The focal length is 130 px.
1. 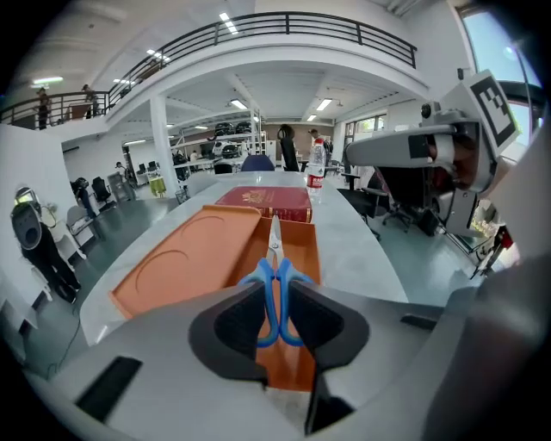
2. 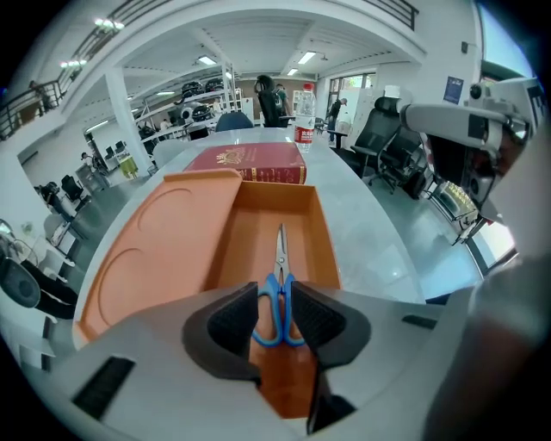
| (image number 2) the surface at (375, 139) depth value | 100.5 cm |
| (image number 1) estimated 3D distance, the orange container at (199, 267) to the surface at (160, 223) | 35.4 cm |
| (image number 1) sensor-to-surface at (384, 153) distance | 8.6 cm |
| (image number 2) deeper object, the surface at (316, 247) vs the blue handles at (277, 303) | The surface at (316, 247) |
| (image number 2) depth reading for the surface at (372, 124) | 106.1 cm |
